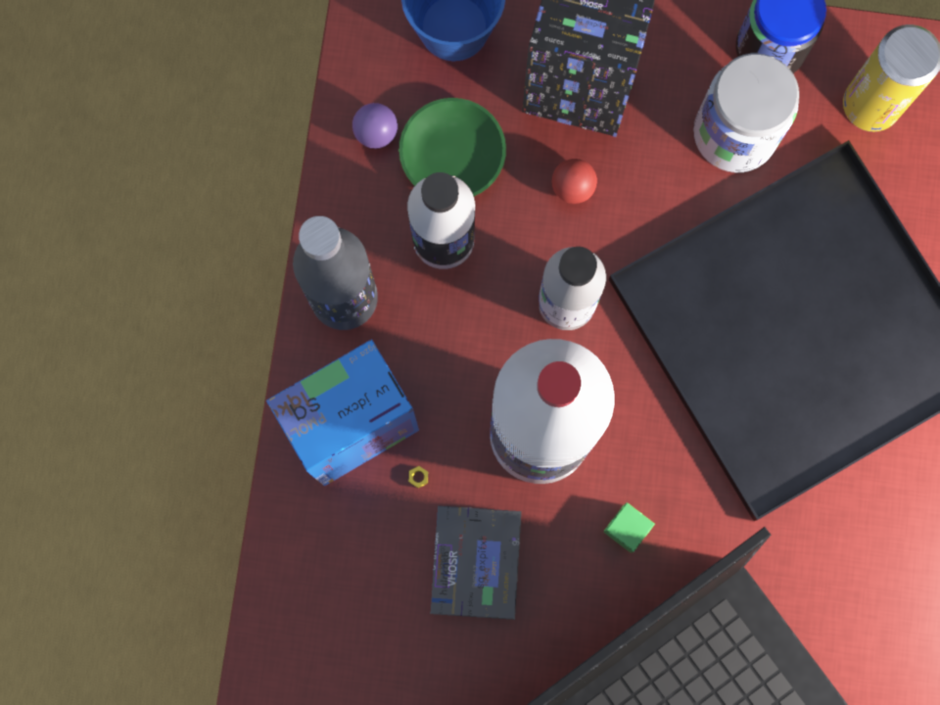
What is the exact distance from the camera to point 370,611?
135.2 centimetres

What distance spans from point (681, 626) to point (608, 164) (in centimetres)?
41.4

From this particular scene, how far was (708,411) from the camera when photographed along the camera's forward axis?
4.517 feet

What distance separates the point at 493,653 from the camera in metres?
1.35

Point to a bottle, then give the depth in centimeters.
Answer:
(442, 220), 126.9 centimeters

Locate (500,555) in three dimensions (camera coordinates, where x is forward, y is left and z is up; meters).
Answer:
(1.334, -0.026, -0.173)

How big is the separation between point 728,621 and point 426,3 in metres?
0.61

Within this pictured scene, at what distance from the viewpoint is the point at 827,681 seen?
4.365 feet

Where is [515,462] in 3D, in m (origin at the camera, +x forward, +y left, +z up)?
(1.257, -0.036, -0.088)

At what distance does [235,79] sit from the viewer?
2270 millimetres

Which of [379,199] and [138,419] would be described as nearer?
[379,199]

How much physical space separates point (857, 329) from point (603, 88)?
316 millimetres

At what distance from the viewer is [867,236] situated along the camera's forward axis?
55.21 inches

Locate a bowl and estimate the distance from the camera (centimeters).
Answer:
(453,143), 141.6 centimeters

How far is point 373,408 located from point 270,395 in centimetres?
18.4

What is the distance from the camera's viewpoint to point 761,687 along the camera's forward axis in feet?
4.36

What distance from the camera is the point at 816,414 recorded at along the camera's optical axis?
1376mm

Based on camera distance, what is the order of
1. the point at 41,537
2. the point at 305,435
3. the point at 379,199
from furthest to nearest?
1. the point at 41,537
2. the point at 379,199
3. the point at 305,435

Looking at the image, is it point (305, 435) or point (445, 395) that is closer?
point (305, 435)
